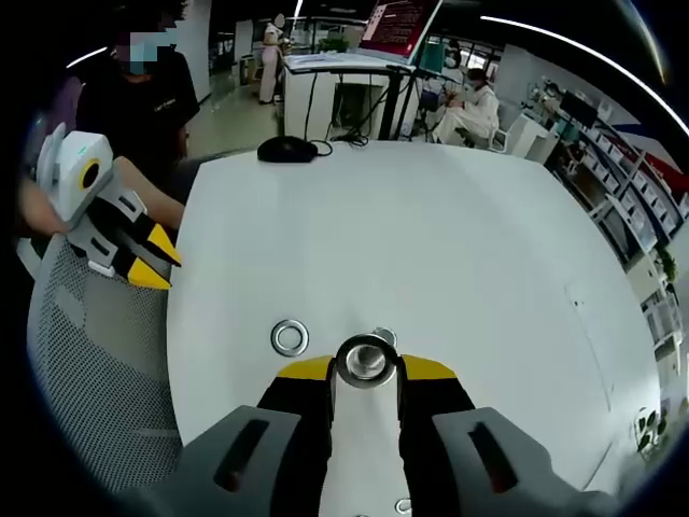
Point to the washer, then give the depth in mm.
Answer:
(366,360), 127 mm

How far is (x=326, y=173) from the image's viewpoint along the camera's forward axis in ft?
1.175

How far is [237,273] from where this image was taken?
0.230 meters

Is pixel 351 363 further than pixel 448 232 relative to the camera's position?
No

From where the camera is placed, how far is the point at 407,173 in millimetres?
390

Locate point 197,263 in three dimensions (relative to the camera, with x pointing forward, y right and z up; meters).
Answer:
(0.228, -0.193, -0.007)

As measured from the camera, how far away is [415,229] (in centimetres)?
30.4

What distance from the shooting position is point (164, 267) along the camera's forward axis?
0.700 feet

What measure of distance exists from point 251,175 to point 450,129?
6.691 feet

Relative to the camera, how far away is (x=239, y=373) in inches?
6.66

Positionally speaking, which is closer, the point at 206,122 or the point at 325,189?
the point at 325,189

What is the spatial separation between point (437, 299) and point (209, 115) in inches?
151.68

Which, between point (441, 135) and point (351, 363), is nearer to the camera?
point (351, 363)

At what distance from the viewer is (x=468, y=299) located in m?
0.247

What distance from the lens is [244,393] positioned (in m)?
0.159

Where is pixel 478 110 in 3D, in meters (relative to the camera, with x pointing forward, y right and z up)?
(1.472, 1.064, 1.288)

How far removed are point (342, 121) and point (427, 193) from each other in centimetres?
211.4

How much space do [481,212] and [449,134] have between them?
1896mm
